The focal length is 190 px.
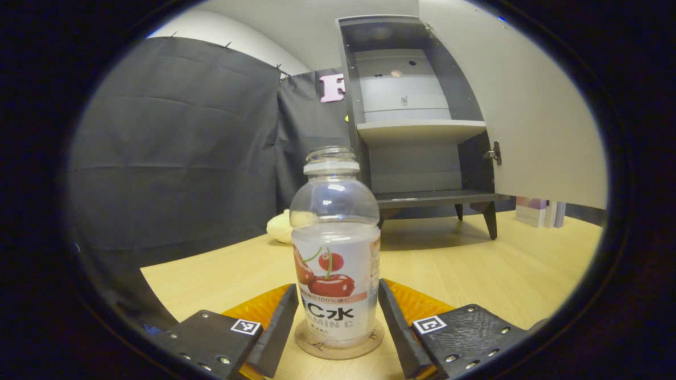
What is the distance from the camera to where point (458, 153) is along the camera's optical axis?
55.0cm

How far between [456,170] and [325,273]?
65.1 cm

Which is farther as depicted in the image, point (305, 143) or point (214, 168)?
point (305, 143)

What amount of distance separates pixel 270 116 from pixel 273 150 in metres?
0.298

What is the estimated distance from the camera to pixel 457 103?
469 millimetres

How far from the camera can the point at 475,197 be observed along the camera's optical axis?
0.323 metres

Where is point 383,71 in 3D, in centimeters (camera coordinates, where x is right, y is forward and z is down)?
(20.8, 63.1, -59.8)

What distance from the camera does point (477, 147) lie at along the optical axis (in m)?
0.404

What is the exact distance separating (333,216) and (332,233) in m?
0.013

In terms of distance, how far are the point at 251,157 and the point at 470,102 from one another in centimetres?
109.7

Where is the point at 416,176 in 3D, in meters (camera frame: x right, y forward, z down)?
(0.278, 0.603, -0.053)

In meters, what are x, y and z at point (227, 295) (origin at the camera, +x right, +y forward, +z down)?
(-0.178, 0.209, 0.197)

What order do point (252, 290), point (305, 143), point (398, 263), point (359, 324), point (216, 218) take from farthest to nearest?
point (305, 143) → point (216, 218) → point (398, 263) → point (252, 290) → point (359, 324)

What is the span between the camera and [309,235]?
11.5 cm

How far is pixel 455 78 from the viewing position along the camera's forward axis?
408 millimetres

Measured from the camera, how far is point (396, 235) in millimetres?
517

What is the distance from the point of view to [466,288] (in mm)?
192

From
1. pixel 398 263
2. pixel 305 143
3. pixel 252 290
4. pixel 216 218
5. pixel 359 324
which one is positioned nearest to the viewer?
pixel 359 324

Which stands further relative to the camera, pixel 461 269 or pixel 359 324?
pixel 461 269

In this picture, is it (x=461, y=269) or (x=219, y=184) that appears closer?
(x=461, y=269)

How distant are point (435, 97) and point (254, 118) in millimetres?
1042

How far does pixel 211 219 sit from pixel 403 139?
922 millimetres

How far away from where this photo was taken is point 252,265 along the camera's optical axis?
13.35 inches
